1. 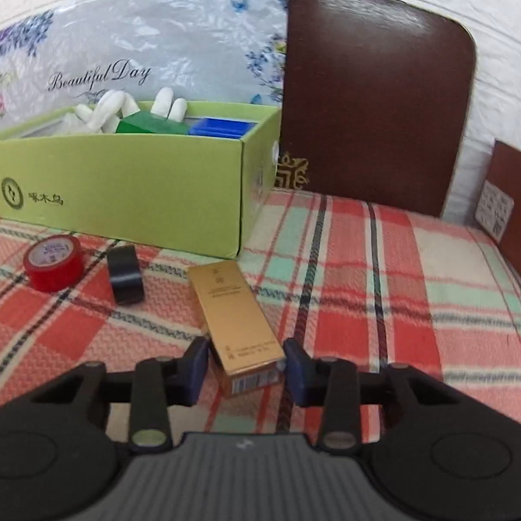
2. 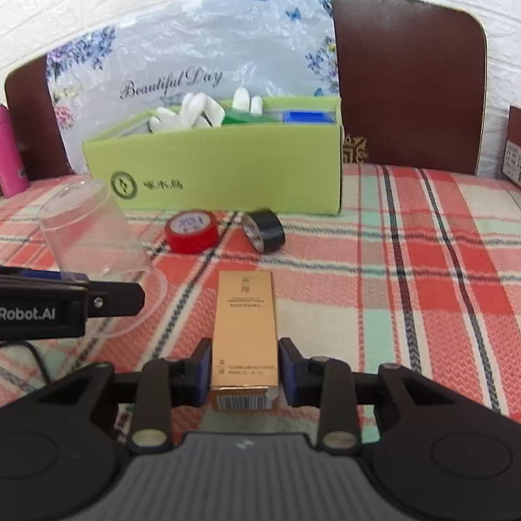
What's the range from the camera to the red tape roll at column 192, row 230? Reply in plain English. From where the picture was taken, the red tape roll at column 192, row 230 is about 10.6 inches away.
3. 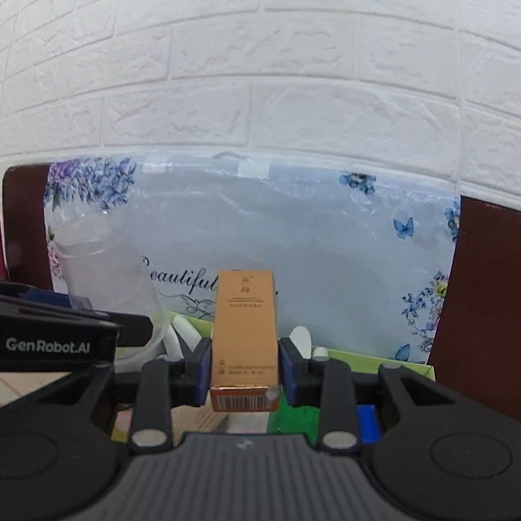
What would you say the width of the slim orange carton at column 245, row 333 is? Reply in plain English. The estimated width of the slim orange carton at column 245, row 333 is 1.1 inches.
